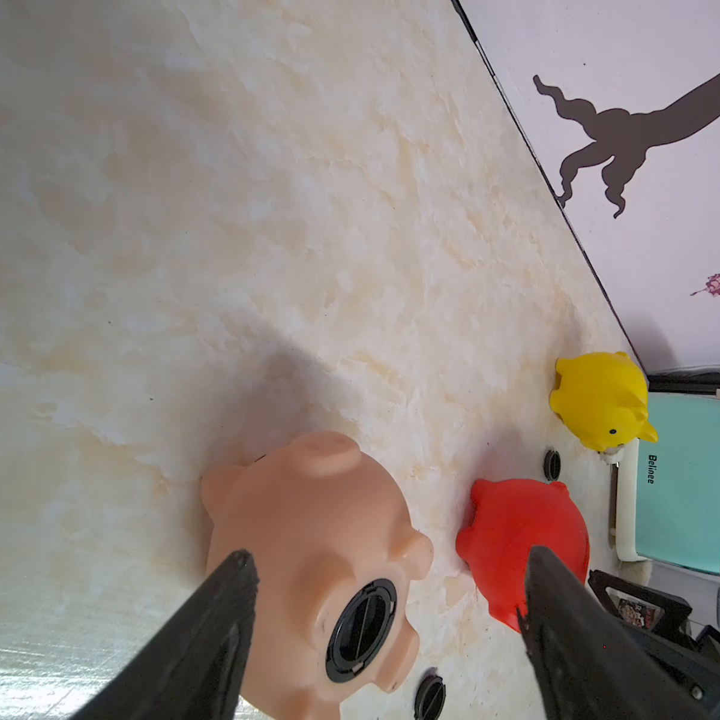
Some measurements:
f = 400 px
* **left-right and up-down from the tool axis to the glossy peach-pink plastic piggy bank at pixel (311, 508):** 3 cm left / 5 cm down
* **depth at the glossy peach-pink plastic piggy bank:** 18 cm
